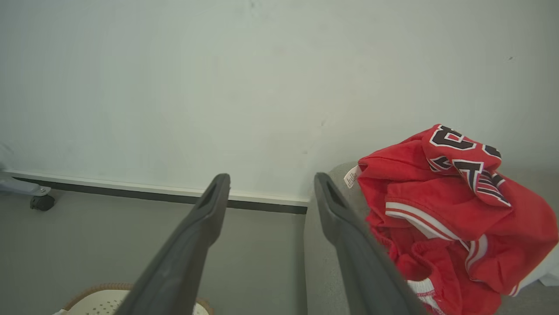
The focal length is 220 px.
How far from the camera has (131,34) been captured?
0.447 meters

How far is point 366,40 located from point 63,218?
1007 mm

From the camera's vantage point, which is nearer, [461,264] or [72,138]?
[461,264]

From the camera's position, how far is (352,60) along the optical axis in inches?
17.55

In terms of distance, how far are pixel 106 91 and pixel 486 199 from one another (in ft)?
2.492

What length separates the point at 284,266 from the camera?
597 millimetres

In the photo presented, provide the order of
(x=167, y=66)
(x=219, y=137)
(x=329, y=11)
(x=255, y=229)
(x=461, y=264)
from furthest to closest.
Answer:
(x=255, y=229) > (x=219, y=137) > (x=167, y=66) > (x=329, y=11) > (x=461, y=264)

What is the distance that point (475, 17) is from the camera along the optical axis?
0.377m

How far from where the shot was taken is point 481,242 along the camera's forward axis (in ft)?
0.694

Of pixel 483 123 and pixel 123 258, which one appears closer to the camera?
pixel 483 123

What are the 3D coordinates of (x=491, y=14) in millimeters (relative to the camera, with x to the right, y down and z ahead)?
(401, -307, 370)

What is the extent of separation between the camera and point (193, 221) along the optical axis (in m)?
0.082

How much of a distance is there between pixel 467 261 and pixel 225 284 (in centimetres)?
51.6

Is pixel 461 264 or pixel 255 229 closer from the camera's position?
pixel 461 264

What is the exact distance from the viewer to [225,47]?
451mm

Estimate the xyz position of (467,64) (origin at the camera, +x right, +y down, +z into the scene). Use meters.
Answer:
(0.391, -0.234, 0.426)

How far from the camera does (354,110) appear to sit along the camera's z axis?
0.508 metres

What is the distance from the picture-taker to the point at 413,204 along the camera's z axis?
0.746ft

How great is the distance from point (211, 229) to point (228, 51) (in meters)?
0.477

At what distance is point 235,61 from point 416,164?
417 mm

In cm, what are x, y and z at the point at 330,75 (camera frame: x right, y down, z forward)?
(11.0, -22.2, 46.7)

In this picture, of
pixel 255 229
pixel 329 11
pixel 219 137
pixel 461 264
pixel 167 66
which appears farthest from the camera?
pixel 255 229

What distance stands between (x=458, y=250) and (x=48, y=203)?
108.4 centimetres
